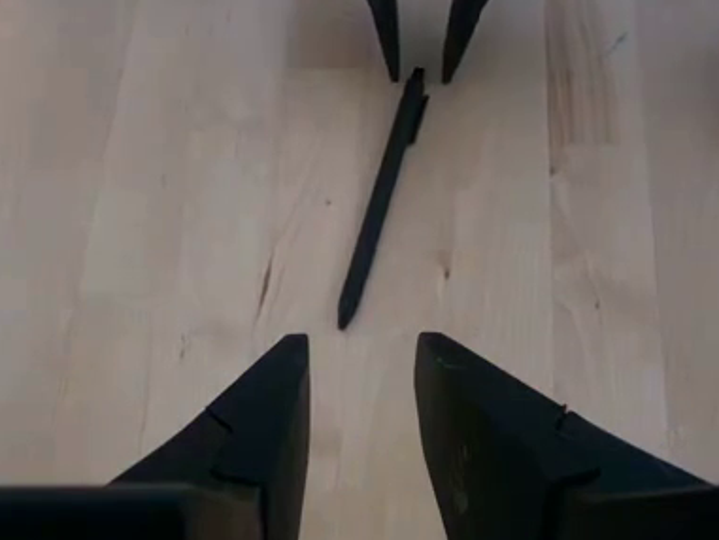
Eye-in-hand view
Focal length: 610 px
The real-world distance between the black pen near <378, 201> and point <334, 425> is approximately eleven centimetres.
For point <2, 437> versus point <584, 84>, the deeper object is point <584, 84>.
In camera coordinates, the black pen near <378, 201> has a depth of thirty-one centimetres.
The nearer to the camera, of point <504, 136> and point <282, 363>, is point <282, 363>.
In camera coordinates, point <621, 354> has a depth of twenty-nine centimetres.
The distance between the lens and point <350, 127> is thirty-three centimetres.
